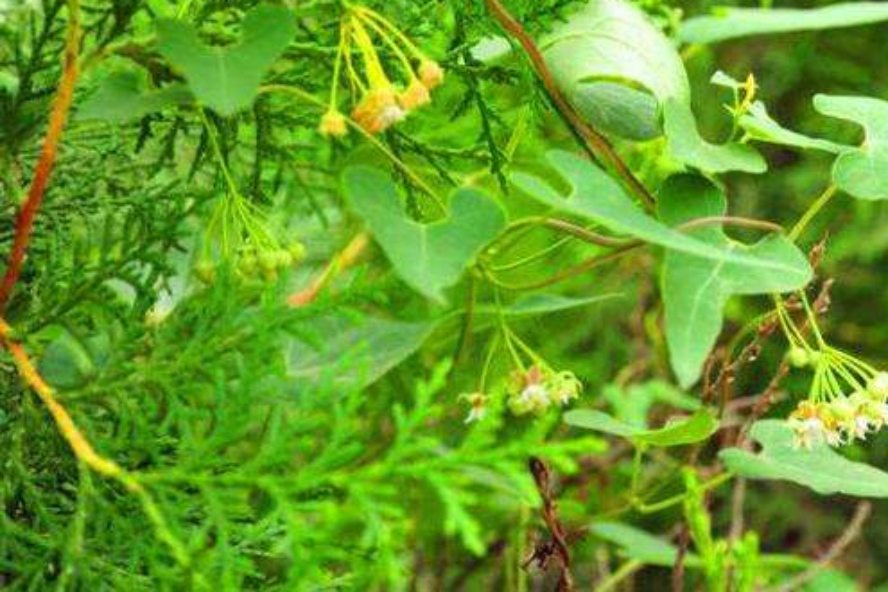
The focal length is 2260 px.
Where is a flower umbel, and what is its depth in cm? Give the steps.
Location: (835, 390)
Endpoints: (779, 300), (863, 438)
Span in pixels = √((863 - 779)² + (438 - 300)²) = 162 px
Actual span ≈ 3.2 cm
Distance from the camera = focal length · actual span / span in pixels = 2260 · 3.2 / 162 = 44.6 cm
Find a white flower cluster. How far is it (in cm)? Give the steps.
Location: (528, 393)
Endpoints: (461, 400), (580, 381)
Span in pixels = √((580 - 461)² + (400 - 381)²) = 121 px
Actual span ≈ 2.4 cm
Distance from the camera = focal length · actual span / span in pixels = 2260 · 2.4 / 121 = 44.8 cm
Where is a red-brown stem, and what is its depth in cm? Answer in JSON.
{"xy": [548, 76], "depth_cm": 45.8}
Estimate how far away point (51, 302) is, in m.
0.432
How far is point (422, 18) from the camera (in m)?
0.456
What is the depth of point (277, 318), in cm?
42.2
